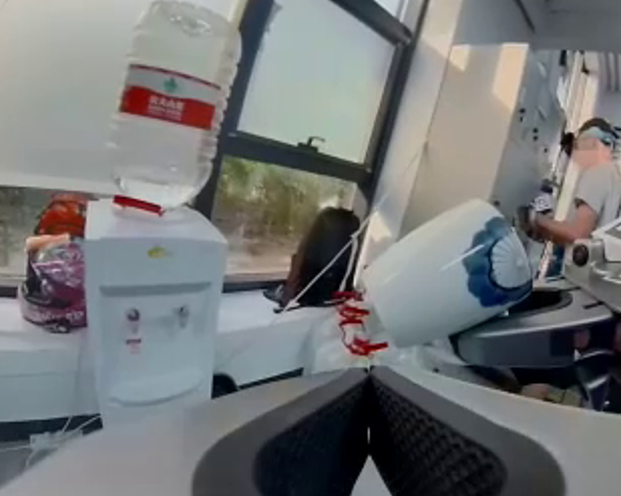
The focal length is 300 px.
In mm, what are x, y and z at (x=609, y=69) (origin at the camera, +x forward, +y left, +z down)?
(4035, -6618, -3971)

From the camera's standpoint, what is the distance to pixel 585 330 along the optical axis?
0.141 meters

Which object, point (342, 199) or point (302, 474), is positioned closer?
point (302, 474)

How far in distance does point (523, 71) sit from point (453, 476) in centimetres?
155.6

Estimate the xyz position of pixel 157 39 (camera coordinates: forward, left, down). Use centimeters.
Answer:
(51.9, 32.9, -41.0)

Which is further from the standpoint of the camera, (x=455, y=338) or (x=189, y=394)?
(x=189, y=394)

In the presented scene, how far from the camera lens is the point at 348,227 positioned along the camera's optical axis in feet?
4.760

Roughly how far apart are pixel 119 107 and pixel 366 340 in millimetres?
1012

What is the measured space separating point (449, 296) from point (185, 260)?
618mm

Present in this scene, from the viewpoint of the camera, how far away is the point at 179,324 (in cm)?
71.3

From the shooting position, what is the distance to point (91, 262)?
55.4 centimetres

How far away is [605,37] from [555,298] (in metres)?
3.022

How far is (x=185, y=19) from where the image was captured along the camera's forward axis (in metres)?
0.521

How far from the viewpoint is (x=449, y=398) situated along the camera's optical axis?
72mm

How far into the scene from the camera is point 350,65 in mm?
1369

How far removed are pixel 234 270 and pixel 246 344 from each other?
43.6 centimetres

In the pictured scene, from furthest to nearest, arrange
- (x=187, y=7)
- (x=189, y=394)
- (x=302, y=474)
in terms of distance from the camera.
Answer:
(x=189, y=394), (x=187, y=7), (x=302, y=474)

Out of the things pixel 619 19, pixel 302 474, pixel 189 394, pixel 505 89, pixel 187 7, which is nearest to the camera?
pixel 302 474

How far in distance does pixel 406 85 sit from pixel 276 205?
3.288 feet

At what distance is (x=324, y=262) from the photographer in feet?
4.634

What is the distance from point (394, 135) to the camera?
157.9cm

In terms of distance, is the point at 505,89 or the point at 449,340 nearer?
the point at 449,340

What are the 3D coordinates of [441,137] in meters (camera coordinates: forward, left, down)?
(1.353, -0.645, -0.554)
